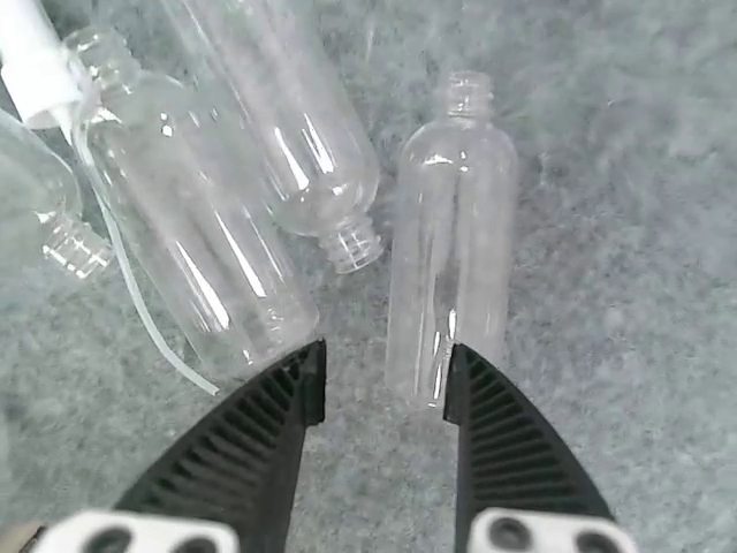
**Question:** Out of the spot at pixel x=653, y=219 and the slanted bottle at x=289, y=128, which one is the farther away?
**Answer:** spot at pixel x=653, y=219

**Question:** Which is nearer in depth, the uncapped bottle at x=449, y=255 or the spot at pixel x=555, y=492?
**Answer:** spot at pixel x=555, y=492

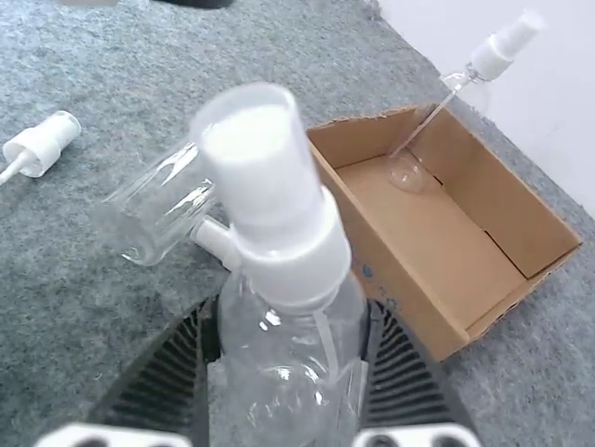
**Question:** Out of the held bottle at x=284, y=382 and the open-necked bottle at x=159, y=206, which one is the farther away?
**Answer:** open-necked bottle

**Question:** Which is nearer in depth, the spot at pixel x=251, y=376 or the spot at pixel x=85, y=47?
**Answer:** spot at pixel x=251, y=376

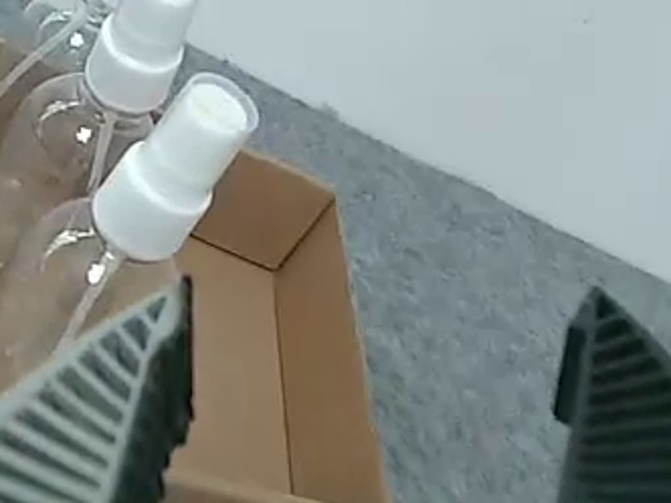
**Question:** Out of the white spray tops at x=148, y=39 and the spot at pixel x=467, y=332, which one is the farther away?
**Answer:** spot at pixel x=467, y=332

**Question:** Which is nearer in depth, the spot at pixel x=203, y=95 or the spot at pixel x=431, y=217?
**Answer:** spot at pixel x=203, y=95

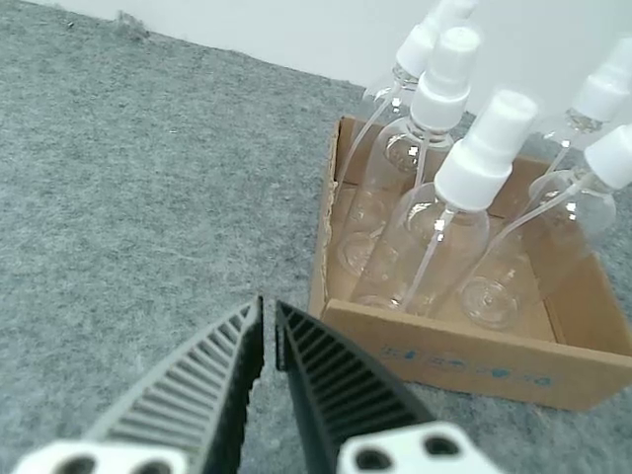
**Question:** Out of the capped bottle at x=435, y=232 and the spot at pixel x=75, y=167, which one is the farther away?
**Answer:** spot at pixel x=75, y=167

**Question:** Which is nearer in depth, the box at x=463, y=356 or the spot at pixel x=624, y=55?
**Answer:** box at x=463, y=356

